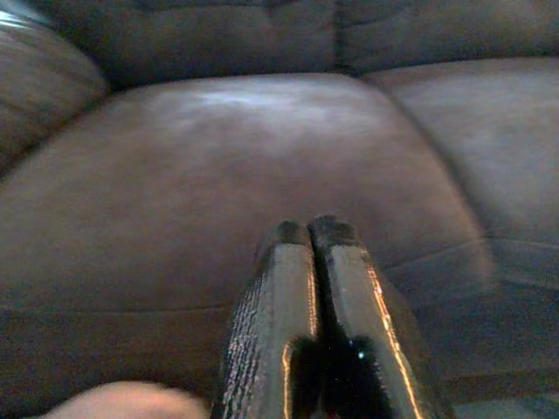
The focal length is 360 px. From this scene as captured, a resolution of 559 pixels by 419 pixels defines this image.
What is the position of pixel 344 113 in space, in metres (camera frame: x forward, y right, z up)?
(0.437, 0.077, 0.116)

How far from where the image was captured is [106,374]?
0.296m

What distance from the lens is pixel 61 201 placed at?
32.1 cm

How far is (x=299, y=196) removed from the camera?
32.5 centimetres

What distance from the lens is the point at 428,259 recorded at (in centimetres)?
31.5

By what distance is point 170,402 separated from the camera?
292mm

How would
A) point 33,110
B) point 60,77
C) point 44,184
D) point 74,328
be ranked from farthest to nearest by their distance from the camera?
point 60,77 > point 33,110 > point 44,184 > point 74,328

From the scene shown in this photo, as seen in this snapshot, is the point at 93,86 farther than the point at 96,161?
Yes

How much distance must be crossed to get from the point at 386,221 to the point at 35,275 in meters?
0.297

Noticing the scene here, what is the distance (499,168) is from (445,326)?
176 mm

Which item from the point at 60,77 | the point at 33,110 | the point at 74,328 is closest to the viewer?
the point at 74,328

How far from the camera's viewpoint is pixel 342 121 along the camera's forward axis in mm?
419

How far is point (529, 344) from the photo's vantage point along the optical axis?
35.4 cm

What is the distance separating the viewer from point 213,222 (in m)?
0.306

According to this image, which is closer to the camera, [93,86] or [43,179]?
[43,179]

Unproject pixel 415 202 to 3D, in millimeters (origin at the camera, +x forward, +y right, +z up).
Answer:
(335, 126, 4)

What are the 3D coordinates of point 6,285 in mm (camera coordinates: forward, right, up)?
(277, -217, -62)

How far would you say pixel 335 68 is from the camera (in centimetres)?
77.0

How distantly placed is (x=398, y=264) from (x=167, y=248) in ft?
0.655

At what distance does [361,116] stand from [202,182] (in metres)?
0.220

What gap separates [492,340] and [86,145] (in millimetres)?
472

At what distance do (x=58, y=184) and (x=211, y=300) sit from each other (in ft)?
0.625
